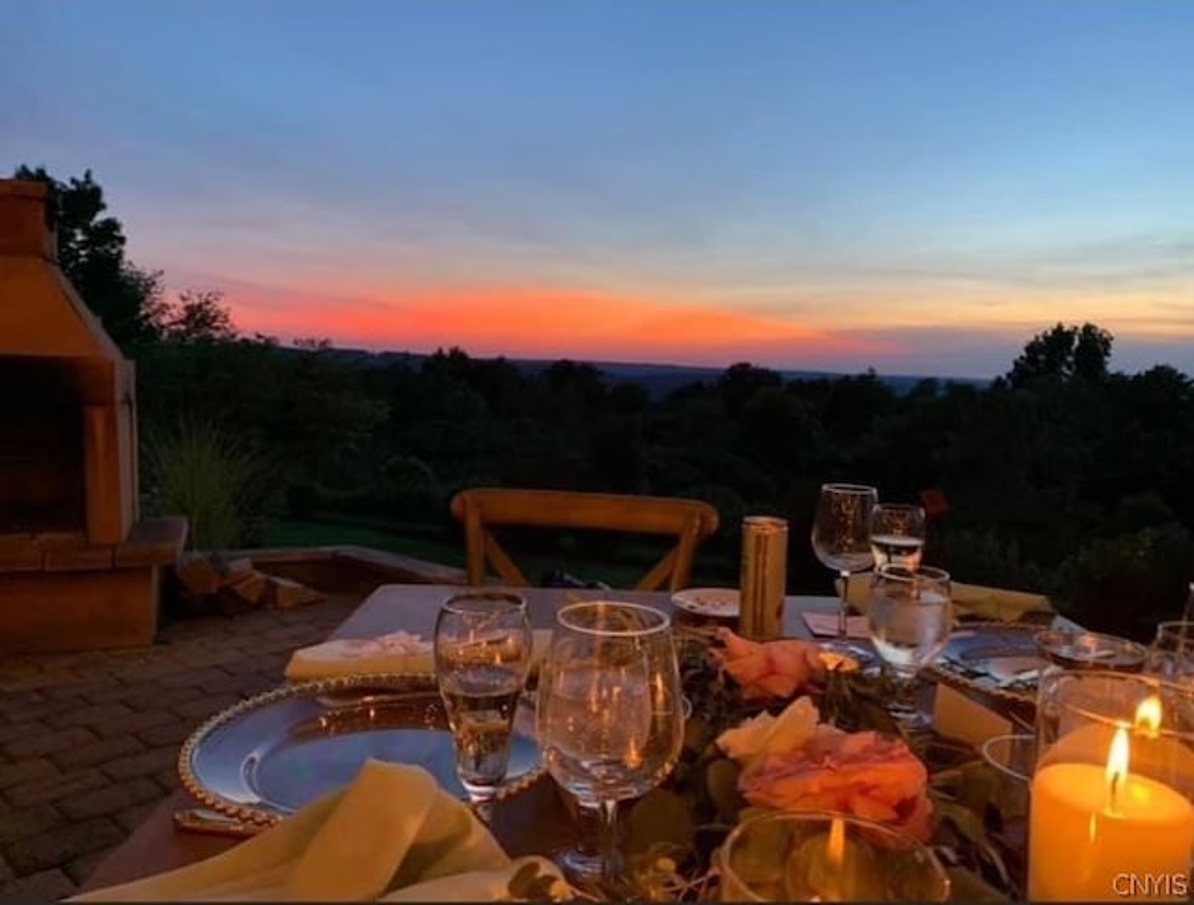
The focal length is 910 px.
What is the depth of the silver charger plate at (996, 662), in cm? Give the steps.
Endpoints: (933, 662), (1046, 662)
Real size ≈ 14.5 cm
Apparent size = 1046 - 933 = 113 px
Depth = focal length × real size / apparent size = 910 × 14.5 / 113 = 116.8 cm
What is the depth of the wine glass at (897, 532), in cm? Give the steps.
Endpoints: (897, 504), (897, 568)
Real size ≈ 9.2 cm
Apparent size = 568 - 504 = 64 px
Depth = focal length × real size / apparent size = 910 × 9.2 / 64 = 130.8 cm
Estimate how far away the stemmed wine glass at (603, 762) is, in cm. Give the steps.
Endpoints: (610, 600), (610, 886)
Real size ≈ 19.5 cm
Apparent size = 886 - 600 = 286 px
Depth = focal length × real size / apparent size = 910 × 19.5 / 286 = 62.0 cm
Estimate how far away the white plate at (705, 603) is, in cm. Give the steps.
Endpoints: (671, 603), (740, 603)
Real size ≈ 10.6 cm
Apparent size = 740 - 671 = 69 px
Depth = focal length × real size / apparent size = 910 × 10.6 / 69 = 139.8 cm
